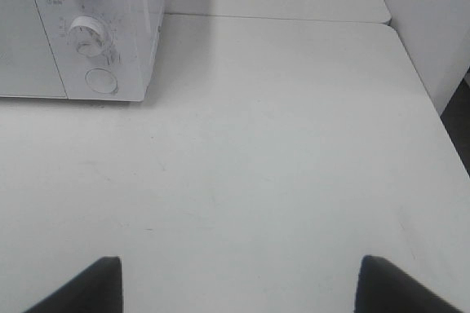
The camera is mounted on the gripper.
the microwave depth ... 44.9 centimeters
viewer distance to the worktop ... 47.3 centimeters
the round button depth (from camera) ... 48.1 centimeters
estimated width of the round button ... 3.6 centimeters
